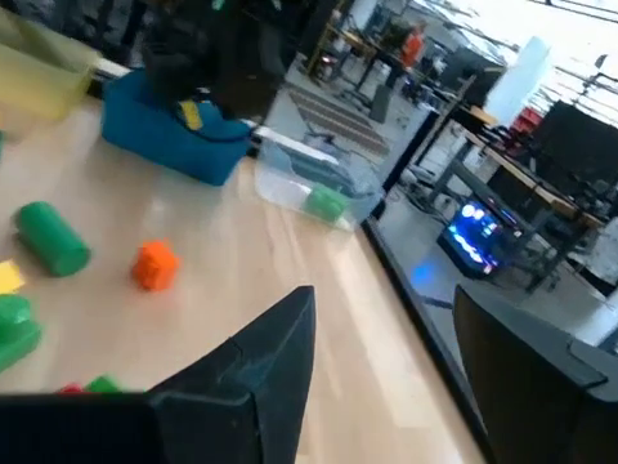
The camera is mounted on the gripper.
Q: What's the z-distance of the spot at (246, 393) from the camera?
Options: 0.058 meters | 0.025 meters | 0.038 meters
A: 0.058 meters
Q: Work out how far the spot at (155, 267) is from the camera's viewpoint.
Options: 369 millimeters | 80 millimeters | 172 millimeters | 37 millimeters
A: 369 millimeters
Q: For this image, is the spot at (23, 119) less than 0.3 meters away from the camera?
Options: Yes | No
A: No
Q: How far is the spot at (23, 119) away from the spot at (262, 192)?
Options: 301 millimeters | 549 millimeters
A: 301 millimeters
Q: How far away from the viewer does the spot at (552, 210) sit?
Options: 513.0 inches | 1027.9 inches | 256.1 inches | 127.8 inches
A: 127.8 inches
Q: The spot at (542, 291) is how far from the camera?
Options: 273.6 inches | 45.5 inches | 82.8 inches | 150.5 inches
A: 150.5 inches
